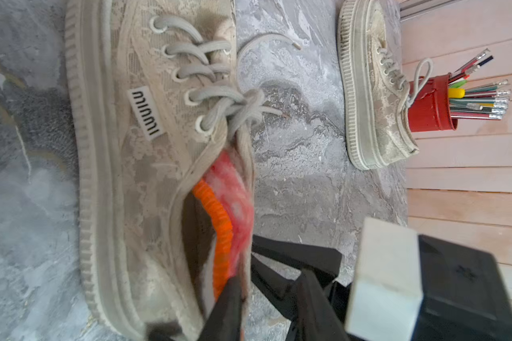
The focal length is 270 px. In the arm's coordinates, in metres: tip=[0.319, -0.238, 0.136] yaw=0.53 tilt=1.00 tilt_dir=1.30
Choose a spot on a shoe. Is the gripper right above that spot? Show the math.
Shoe: pixel (378, 97)
Where the gripper would land: (132, 237)
Offset right in the image ≈ 0.291 m
Offset up in the image ≈ 0.137 m
Image right, in the arm's axes = (cos(yaw), sin(yaw)) = (cos(0.53), sin(0.53)) = (0.863, 0.506)
Image up, in the arm's axes = (-sin(yaw), cos(yaw)) = (-0.506, 0.863)
Move = offset right · image right + offset up · image up = 0.291 · (0.863, 0.506) + 0.137 · (-0.506, 0.863) = (0.182, 0.265) m
Target = tip + move = (0.319, -0.238) + (0.182, 0.265) = (0.501, 0.027) m
Length of the move = √(0.182² + 0.265²) = 0.321 m
Lined up (within 0.02 m)? 0.321 ≥ 0.02, so no
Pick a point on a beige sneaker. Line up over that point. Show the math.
Beige sneaker: pixel (161, 109)
Where the gripper would land: (132, 237)
Offset right in the image ≈ -0.014 m (as if seen from straight overhead; perspective puts the point's pixel right of the landing spot)
Offset up in the image ≈ 0.067 m
Image right, in the arm's axes = (cos(yaw), sin(yaw)) = (cos(0.53), sin(0.53)) = (0.863, 0.506)
Image up, in the arm's axes = (-sin(yaw), cos(yaw)) = (-0.506, 0.863)
Move = offset right · image right + offset up · image up = -0.014 · (0.863, 0.506) + 0.067 · (-0.506, 0.863) = (-0.046, 0.051) m
Target = tip + move = (0.319, -0.238) + (-0.046, 0.051) = (0.273, -0.187) m
Length of the move = √((-0.046)² + 0.051²) = 0.069 m
Lined up to begin with (within 0.02 m)? 0.069 ≥ 0.02, so no
